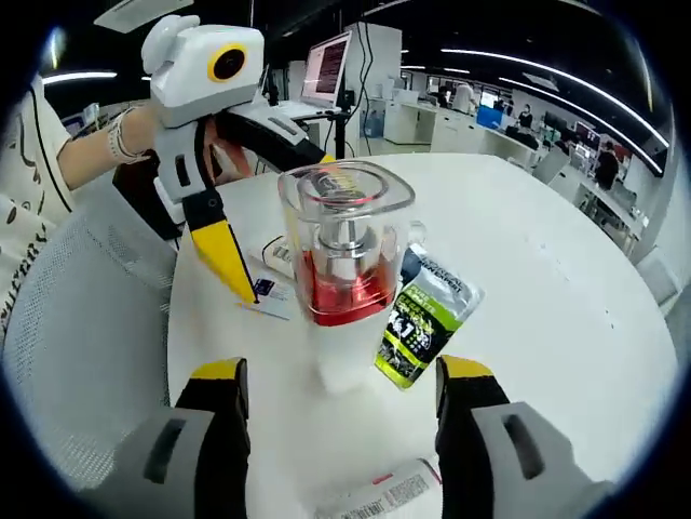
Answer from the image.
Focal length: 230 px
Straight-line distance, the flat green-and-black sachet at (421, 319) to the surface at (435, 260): ten centimetres.
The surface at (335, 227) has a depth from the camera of seven centimetres.
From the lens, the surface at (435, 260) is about twenty-eight centimetres away.
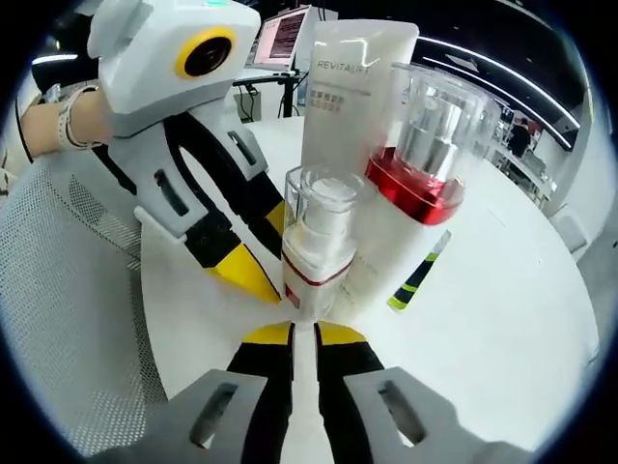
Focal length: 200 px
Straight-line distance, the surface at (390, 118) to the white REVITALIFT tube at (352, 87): two centimetres.
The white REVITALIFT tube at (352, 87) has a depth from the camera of seven centimetres.
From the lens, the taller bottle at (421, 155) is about six centimetres away.
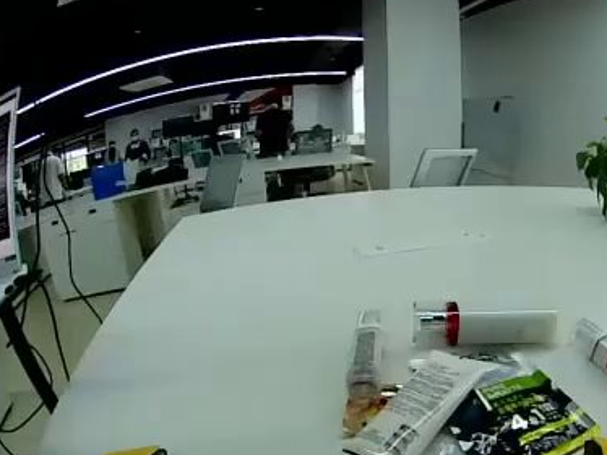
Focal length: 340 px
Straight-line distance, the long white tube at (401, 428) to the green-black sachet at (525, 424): eleven centimetres.
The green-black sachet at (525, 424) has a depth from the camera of nineteen centimetres.
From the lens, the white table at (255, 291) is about fifty-one centimetres away.
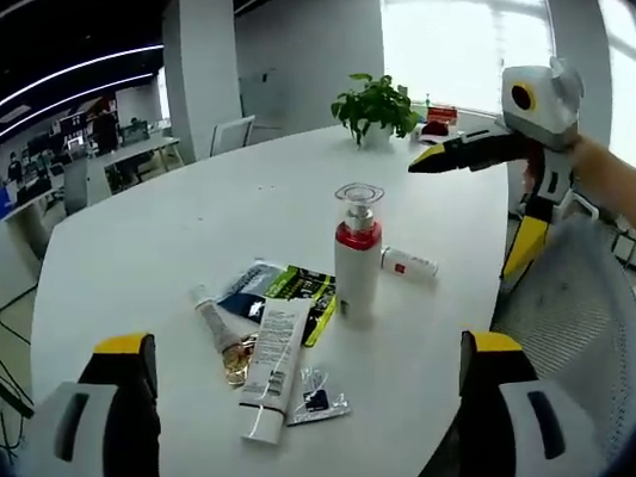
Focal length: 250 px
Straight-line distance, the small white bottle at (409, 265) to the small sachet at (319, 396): twenty-two centimetres.
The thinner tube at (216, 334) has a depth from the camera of twenty-five centimetres.
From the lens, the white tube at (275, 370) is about twenty-two centimetres away.
